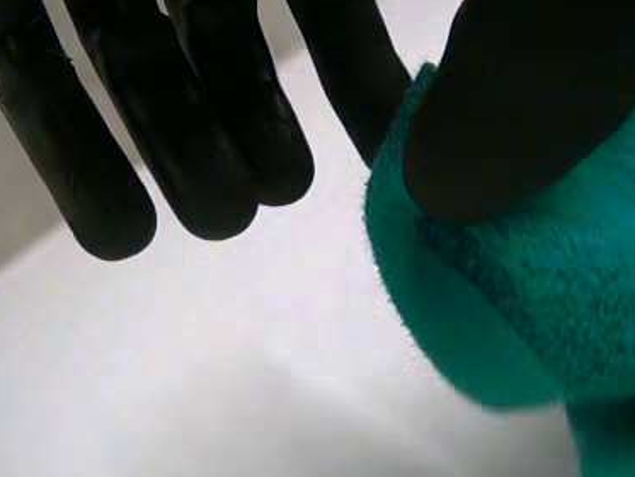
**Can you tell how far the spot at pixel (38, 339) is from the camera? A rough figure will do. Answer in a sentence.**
The spot at pixel (38, 339) appears at a camera distance of 49cm.

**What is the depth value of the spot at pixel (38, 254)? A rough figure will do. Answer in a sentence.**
The distance from the camera to the spot at pixel (38, 254) comes out to 62cm.

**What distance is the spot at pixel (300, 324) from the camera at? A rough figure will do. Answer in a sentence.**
The spot at pixel (300, 324) lies at roughly 38cm from the camera.

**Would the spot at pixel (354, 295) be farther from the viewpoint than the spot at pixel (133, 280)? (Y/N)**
N

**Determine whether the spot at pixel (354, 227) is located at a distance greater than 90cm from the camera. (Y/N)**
N

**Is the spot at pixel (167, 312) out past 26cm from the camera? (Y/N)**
Y

